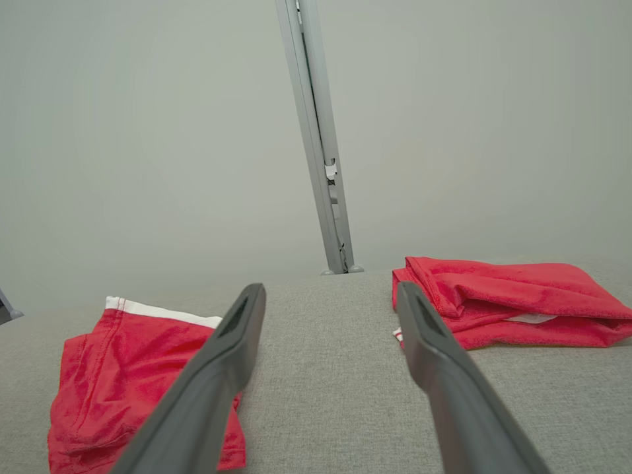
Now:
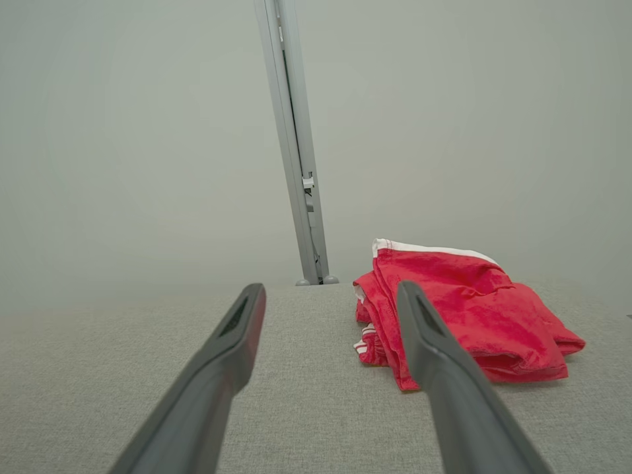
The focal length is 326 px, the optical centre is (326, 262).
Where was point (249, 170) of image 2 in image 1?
[270, 161]
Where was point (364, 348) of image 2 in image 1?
[405, 336]
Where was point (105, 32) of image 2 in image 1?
[124, 28]
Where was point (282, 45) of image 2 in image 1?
[301, 28]
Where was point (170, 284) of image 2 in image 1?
[195, 280]
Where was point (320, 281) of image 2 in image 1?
[345, 270]
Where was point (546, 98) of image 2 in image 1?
[582, 70]
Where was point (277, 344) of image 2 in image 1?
[311, 334]
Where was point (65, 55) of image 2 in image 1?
[85, 53]
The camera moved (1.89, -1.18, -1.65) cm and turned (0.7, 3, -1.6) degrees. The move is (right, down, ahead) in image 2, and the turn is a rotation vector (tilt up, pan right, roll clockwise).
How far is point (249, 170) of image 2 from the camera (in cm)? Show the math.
In image 1: (270, 161)
Lens distortion: small
Without the rotation = (270, 161) rotated by (-0.7, -3, 1.6) degrees = (255, 163)
Disparity in y = 163 - 170 = -7 px, too small to triangulate
Depth by eye ~ 73.4 cm
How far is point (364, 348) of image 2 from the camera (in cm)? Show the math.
In image 1: (405, 336)
Lens distortion: small
Without the rotation = (405, 336) rotated by (-0.7, -3, 1.6) degrees = (385, 341)
Disparity in x = 385 - 364 = 21 px
Pixels from centre = 385 - 326 = 59 px
Depth = (focal length * move right - pixels from centre * move ahead) / disparity = (326 * 1.89 - 59 * (-1.65)) / 21 = (616.14 - (-97.35)) / 21 = 713.49 / 21 = 34.0 cm
